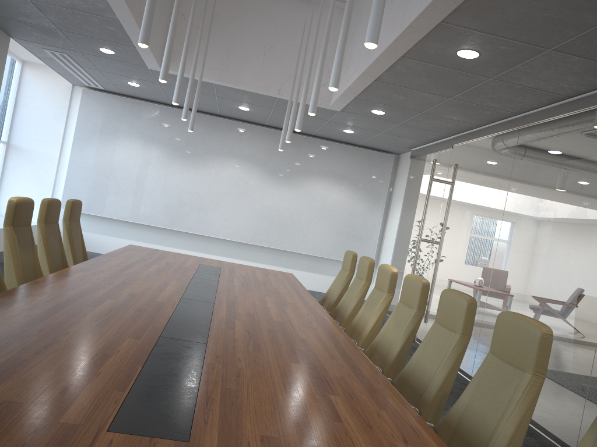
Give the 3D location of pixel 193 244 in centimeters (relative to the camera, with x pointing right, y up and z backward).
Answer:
(-223, -45, -1096)

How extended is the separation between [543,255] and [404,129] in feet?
12.4

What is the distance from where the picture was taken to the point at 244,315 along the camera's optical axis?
3.88 meters

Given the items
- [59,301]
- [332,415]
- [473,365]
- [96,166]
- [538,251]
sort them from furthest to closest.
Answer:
[96,166] → [473,365] → [538,251] → [59,301] → [332,415]

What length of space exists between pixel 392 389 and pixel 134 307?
70.0 inches

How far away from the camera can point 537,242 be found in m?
5.68

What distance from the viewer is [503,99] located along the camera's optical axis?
602cm

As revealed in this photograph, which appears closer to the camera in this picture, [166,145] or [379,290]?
[379,290]

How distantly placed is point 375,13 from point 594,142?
351cm

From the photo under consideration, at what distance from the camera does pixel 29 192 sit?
34.4 feet

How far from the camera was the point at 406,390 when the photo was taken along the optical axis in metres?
3.60

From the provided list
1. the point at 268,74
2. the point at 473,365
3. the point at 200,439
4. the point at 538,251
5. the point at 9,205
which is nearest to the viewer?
the point at 200,439

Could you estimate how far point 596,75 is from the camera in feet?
15.6

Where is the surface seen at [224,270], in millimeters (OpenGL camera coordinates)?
(-906, -572, -6301)

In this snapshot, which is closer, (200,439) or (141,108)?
(200,439)

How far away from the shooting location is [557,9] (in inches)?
145

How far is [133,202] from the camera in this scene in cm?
1057

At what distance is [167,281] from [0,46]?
16.5 feet

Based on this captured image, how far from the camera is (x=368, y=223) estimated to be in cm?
1122

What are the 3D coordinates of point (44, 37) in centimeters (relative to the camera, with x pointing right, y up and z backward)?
(-355, 260, -723)

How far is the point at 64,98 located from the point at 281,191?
15.7 feet

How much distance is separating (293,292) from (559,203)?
296 cm

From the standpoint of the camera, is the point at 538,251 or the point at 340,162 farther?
the point at 340,162
